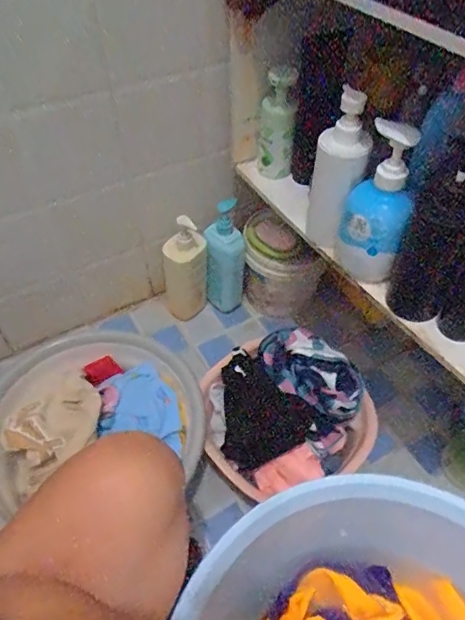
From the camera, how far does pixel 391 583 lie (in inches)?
19.81

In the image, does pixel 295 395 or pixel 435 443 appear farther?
pixel 435 443

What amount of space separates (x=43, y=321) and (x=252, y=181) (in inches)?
20.44

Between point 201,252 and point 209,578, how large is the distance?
2.073ft

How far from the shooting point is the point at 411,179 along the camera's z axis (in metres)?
0.525

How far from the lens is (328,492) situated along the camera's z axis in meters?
0.468

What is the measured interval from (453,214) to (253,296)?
1.747 ft

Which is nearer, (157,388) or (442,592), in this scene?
(442,592)

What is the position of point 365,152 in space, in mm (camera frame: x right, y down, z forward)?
(166, -197, 566)

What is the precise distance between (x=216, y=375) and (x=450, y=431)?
0.425 meters

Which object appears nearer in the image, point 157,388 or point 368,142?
point 368,142

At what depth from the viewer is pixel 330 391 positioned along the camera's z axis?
0.695m

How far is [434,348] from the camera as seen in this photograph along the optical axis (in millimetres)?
560

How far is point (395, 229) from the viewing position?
0.552m

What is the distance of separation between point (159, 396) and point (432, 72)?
62.7cm

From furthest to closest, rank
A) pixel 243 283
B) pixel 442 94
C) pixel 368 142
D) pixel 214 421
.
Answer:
pixel 243 283
pixel 214 421
pixel 368 142
pixel 442 94

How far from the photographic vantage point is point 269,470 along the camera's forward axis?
2.338 ft

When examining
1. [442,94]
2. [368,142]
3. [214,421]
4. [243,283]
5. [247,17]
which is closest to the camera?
[442,94]

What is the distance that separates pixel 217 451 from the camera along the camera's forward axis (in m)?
0.724

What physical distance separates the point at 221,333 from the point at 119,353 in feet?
0.888

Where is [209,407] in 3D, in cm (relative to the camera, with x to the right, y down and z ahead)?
(-3.9, 17.0, 79.3)

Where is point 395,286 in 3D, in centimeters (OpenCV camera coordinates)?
(21.1, -3.0, 59.1)

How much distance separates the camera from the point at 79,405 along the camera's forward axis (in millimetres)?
728
